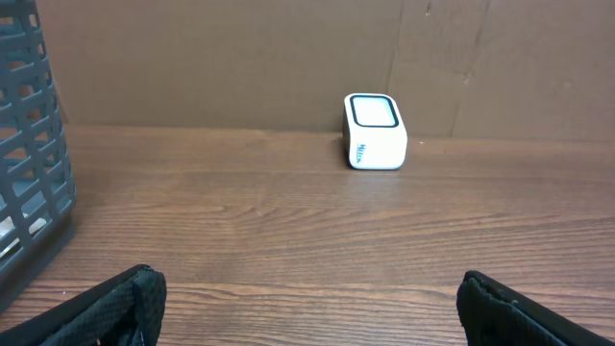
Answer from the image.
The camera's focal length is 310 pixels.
Prompt: the fingertips are the origin. camera axes are x forward, y right, z down. where is the white barcode scanner, in inches?
Response: (14.9, 3.9, -3.9)

